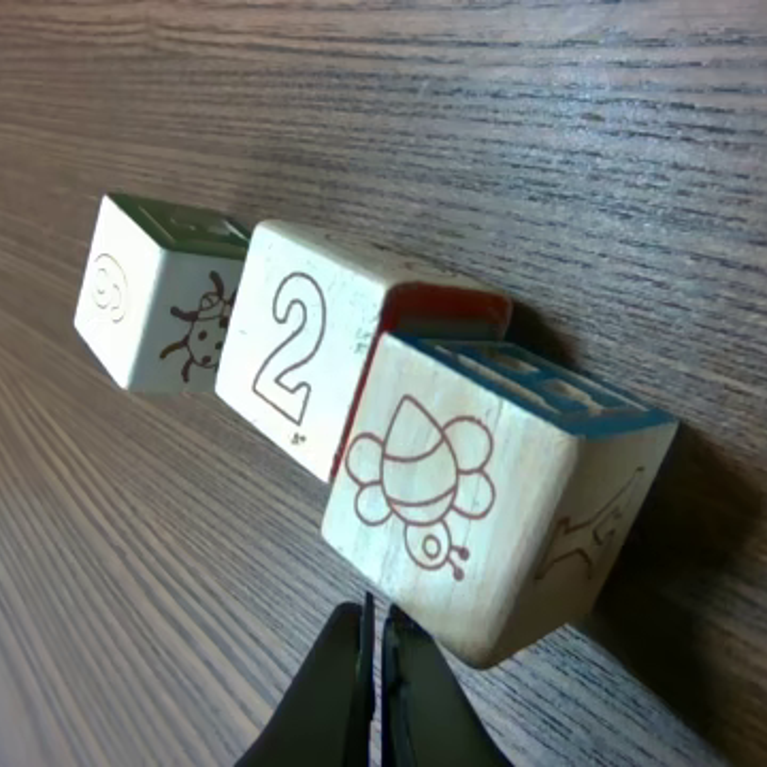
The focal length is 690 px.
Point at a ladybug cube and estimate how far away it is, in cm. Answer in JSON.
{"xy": [503, 454], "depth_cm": 7.4}
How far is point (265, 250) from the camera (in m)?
0.103
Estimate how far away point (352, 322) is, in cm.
9.0
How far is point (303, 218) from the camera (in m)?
0.141
